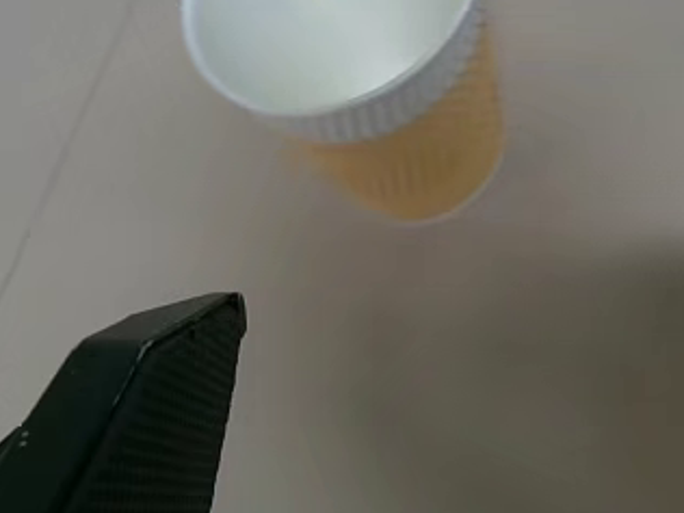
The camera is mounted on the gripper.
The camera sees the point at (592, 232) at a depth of 24.5 cm.
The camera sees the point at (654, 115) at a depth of 25.1 cm.
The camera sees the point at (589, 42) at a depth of 26.7 cm.
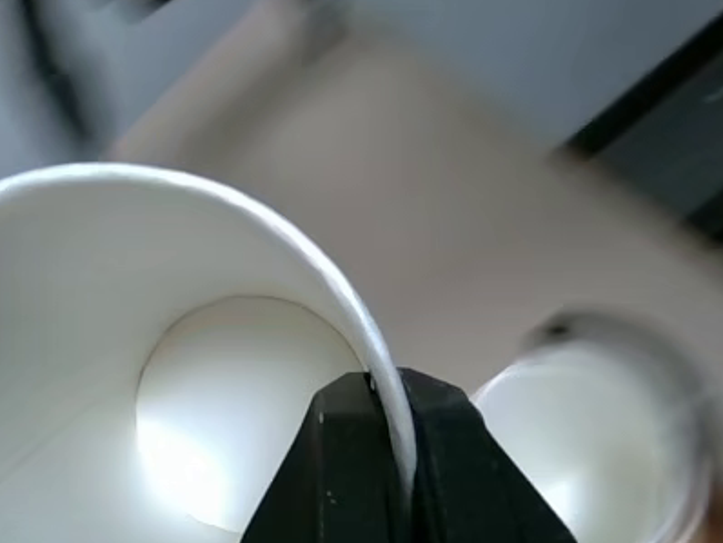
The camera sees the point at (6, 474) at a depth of 10.2 cm.
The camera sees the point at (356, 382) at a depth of 8.3 cm.
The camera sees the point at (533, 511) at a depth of 6.5 cm.
